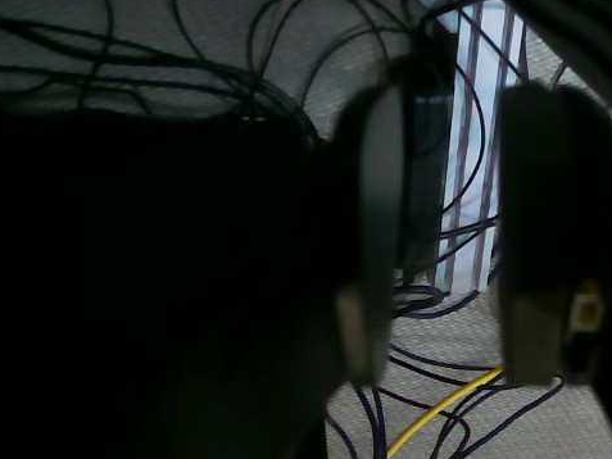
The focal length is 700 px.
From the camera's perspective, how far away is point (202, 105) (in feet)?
2.129

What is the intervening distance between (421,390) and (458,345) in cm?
7.3

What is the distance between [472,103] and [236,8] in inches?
8.53

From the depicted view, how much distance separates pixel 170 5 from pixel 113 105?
0.105 meters

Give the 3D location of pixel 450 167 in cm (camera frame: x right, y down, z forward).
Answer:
(13.7, -5.9, 64.8)

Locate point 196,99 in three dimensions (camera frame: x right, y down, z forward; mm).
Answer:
(-91, -116, 646)

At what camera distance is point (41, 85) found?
640 mm

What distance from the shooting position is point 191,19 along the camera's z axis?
60.6 cm

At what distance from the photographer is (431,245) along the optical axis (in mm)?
695

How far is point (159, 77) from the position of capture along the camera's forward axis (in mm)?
635

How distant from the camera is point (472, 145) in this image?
2.067ft

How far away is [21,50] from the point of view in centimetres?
62.3

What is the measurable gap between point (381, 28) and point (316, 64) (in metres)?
0.066

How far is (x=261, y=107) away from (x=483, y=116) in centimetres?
20.0

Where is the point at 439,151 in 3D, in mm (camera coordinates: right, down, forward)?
(124, -72, 638)

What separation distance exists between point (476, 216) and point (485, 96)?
130 mm

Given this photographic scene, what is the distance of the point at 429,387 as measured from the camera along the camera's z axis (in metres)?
0.804

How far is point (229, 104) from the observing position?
2.122 ft
